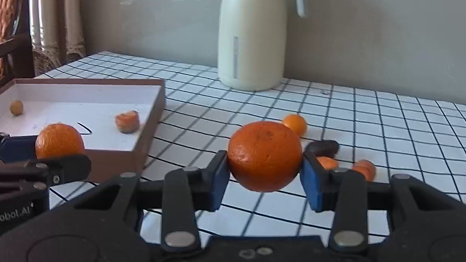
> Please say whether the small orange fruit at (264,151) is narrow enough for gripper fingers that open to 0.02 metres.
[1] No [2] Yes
1
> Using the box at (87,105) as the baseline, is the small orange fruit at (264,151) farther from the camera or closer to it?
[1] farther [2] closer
2
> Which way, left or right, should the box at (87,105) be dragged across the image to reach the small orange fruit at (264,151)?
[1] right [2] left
1
